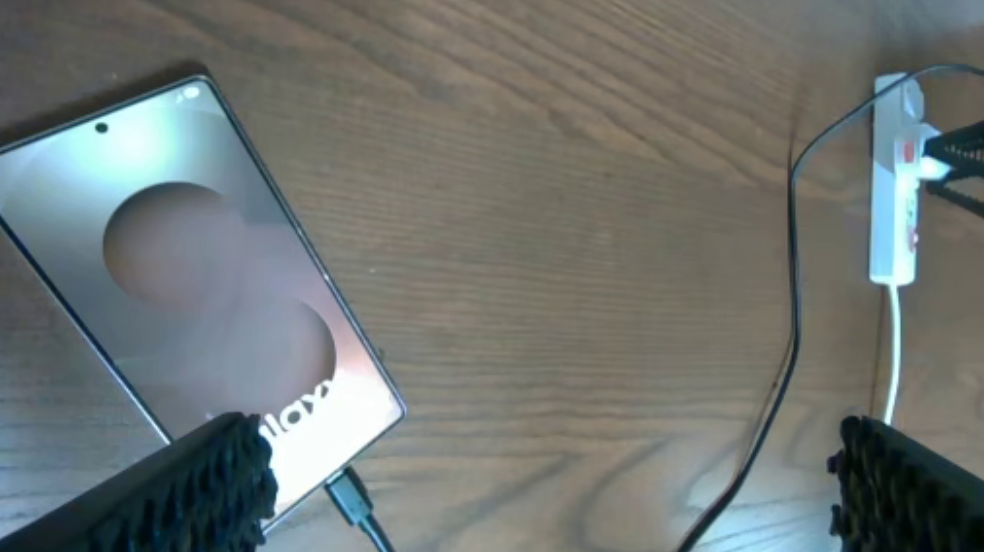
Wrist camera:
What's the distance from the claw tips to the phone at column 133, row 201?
About 20 cm.

